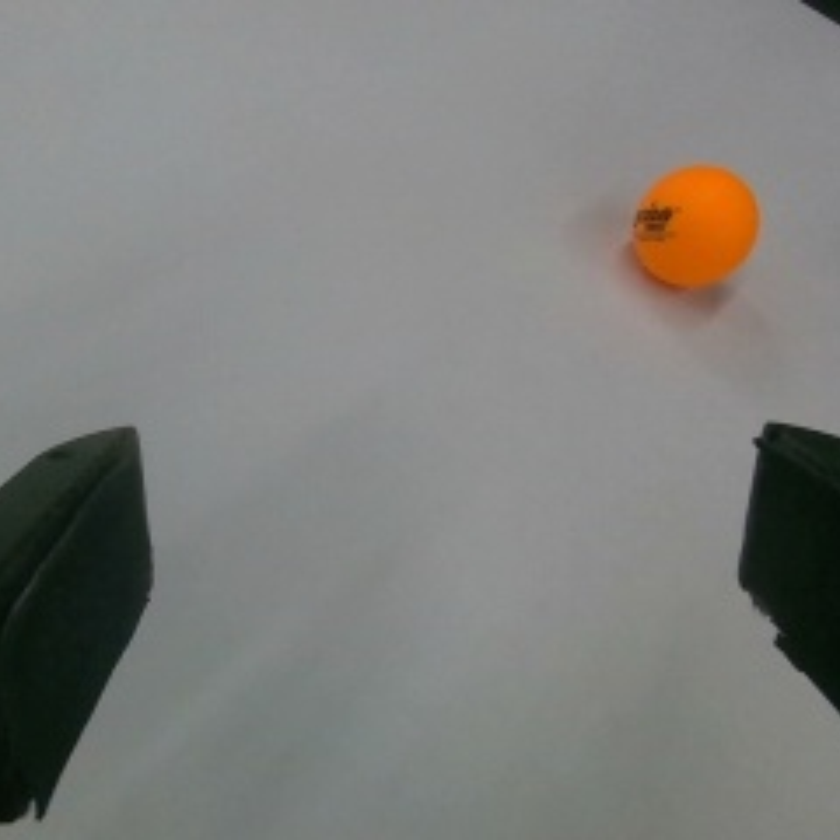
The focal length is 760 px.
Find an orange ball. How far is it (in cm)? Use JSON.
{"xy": [698, 218], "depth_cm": 24.1}
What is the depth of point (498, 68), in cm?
32.3
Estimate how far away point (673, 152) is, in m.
0.316
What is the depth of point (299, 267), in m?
0.236
